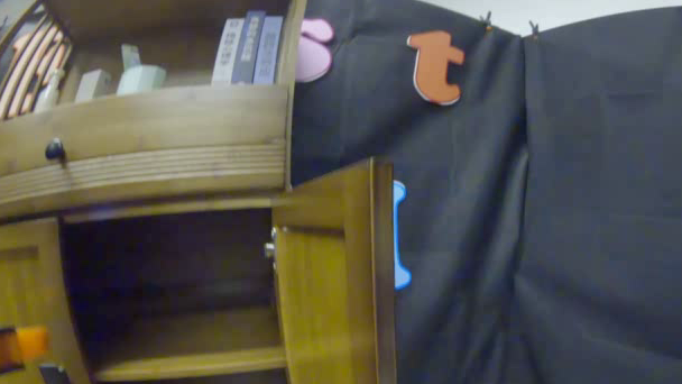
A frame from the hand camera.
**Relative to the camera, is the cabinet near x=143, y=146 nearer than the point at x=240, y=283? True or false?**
true

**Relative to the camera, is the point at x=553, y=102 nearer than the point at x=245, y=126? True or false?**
false

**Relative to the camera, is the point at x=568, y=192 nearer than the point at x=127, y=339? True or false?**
false

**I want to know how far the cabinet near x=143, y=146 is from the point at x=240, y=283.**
Best guess: 18.1 in.

